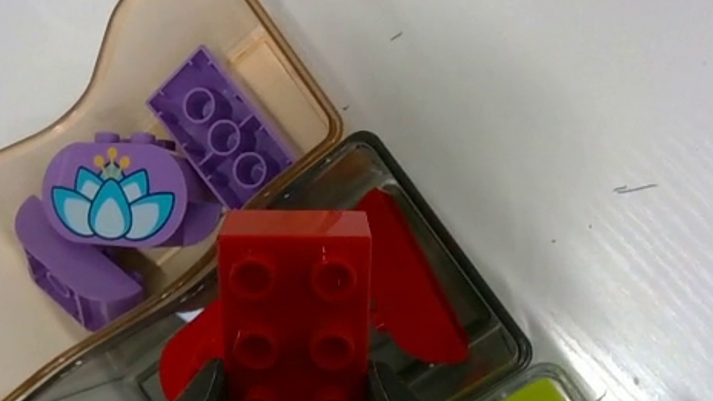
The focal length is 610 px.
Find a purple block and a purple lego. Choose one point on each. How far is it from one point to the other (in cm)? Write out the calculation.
Purple block: at (122, 192), depth: about 22.6 cm
Purple lego: at (234, 149), depth: about 22.4 cm
Offset across the image: about 4.5 cm
Depth offset = 22.6 - 22.4 = 0.2 cm
Distance = sqrt(offset across the image^2 + depth offset^2) = sqrt(4.5^2 + 0.2^2) = 4.5 cm
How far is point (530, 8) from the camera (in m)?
0.213
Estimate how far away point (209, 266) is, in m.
0.212
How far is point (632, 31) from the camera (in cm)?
20.5
